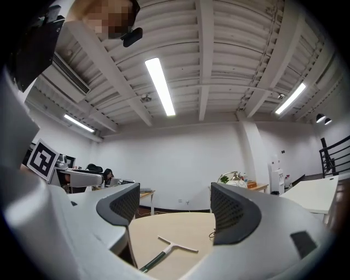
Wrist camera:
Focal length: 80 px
Input: For this image, determine the depth of the spot at (x=193, y=216).
Output: 0.62 m
Input: How far away does the spot at (x=246, y=112) sit from the point where this was shot?
Output: 2.22 m
Input: Distance, the spot at (x=246, y=112) to the spot at (x=223, y=93)?
Output: 1.21 m
Input: Could you check if the spot at (x=110, y=138) is closer to the camera than 4.9 m?
Output: Yes
